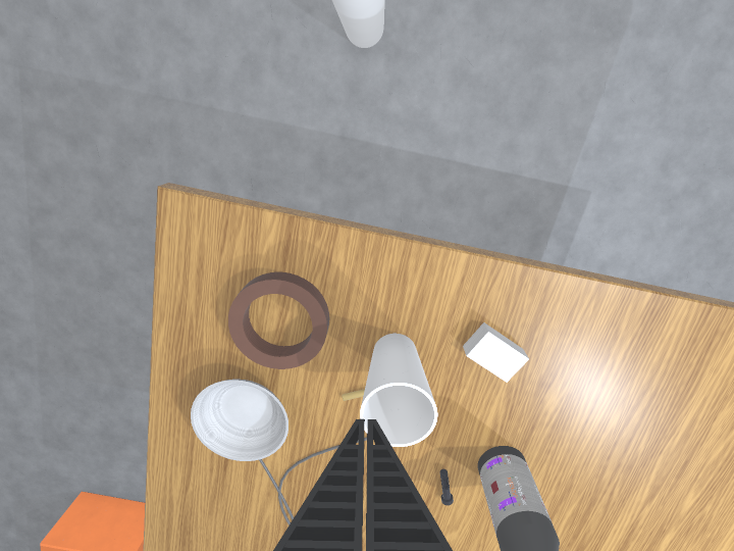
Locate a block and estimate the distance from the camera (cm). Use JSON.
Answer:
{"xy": [495, 352], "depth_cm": 47.5}

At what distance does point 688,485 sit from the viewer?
0.557m

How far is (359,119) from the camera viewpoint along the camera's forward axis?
1066 millimetres

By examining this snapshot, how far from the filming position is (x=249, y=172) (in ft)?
3.670

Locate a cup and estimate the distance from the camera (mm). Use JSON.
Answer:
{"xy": [399, 403], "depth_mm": 457}

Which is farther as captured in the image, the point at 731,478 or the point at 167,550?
the point at 167,550

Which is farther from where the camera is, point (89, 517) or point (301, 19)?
point (89, 517)

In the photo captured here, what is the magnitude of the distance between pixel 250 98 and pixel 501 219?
0.704 meters

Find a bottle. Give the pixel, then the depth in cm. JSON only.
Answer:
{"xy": [515, 502], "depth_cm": 46.6}

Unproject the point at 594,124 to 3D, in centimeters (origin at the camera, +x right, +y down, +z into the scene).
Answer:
(55.4, -36.6, 105.4)

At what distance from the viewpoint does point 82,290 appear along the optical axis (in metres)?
1.248

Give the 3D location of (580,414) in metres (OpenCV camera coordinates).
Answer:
(0.259, 0.169, 0.525)

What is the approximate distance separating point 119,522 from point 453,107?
5.397 ft

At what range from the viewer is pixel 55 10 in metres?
1.004

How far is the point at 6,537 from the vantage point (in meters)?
1.604

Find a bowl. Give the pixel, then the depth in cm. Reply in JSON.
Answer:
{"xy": [240, 419], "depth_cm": 53.8}

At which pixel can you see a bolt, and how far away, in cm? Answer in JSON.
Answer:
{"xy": [446, 488], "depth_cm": 55.5}

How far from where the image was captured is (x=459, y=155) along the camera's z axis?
1088mm

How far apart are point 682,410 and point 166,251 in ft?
2.054

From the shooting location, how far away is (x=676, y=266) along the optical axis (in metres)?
1.170

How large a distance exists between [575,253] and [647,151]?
297mm
